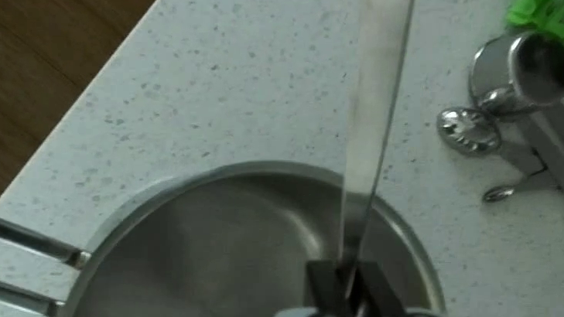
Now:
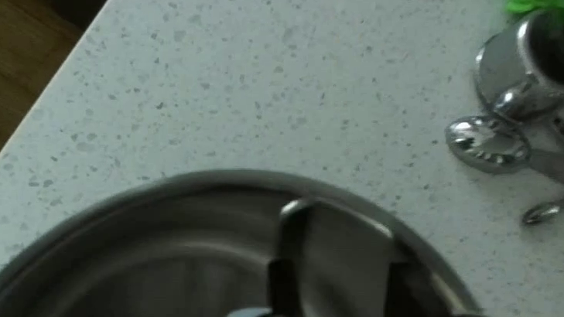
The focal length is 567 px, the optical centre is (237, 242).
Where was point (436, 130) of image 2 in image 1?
[430, 114]
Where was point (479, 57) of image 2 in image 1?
[477, 55]
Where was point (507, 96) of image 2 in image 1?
[492, 95]
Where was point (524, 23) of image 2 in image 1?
[517, 38]
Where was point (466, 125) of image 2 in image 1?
[454, 115]
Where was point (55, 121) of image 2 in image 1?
[129, 70]
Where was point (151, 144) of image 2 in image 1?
[203, 100]
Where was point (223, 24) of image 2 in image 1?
[274, 2]
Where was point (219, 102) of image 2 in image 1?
[261, 70]
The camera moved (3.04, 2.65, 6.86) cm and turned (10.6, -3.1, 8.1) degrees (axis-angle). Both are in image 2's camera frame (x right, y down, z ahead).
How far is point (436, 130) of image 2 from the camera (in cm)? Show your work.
Match in image 1: (430, 114)
Lens distortion: small
Without the rotation = (430, 114) rotated by (-10.6, 3.1, -8.1) degrees = (446, 192)
Parallax in y = 192 - 130 = 62 px
Pixels from centre = 192 - 242 = -50 px
Depth = (focal length · move down - pixels from centre · move ahead) / parallax = (567 · 2.65 - (-50) · 6.86) / 62 = (1502.55 - (-343)) / 62 = 1845.55 / 62 = 29.8 cm
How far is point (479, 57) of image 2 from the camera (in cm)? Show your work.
Match in image 1: (477, 55)
Lens distortion: small
Without the rotation = (477, 55) rotated by (-10.6, 3.1, -8.1) degrees = (480, 130)
Parallax in y = 130 - 57 = 73 px
Pixels from centre = 130 - 242 = -112 px
Depth = (focal length · move down - pixels from centre · move ahead) / parallax = (567 · 2.65 - (-112) · 6.86) / 73 = (1502.55 - (-768.32)) / 73 = 2270.87 / 73 = 31.1 cm
